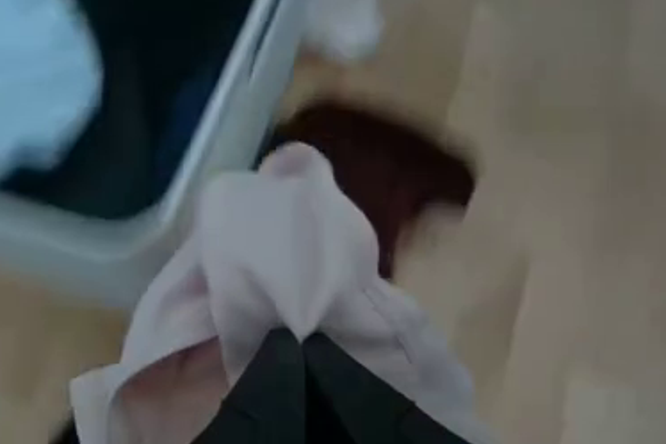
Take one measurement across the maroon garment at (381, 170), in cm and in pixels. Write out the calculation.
Physical size: about 10.9 cm
Edge pixels: (321, 101), (420, 214)
Apparent size = sqrt((420 - 321)^2 + (214 - 101)^2) = 150 px
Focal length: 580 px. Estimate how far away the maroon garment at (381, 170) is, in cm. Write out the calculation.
Depth = focal length * physical size / apparent size = 580 * 10.9 / 150 = 42.1 cm
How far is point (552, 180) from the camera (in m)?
0.448
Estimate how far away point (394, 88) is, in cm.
47.5
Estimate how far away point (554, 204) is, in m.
0.442
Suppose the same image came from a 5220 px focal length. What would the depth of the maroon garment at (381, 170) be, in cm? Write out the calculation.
Depth = focal length * physical size / apparent size = 5220 * 10.9 / 150 = 379.3 cm
